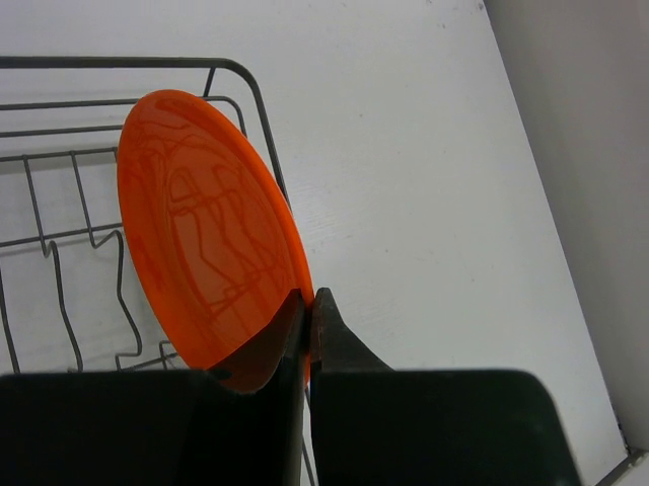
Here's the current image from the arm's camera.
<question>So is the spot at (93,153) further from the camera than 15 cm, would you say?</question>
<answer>Yes.</answer>
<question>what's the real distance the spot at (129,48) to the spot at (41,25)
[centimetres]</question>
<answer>Roughly 6.6 cm.</answer>
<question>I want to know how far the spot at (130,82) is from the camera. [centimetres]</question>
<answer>Roughly 34.9 cm.</answer>
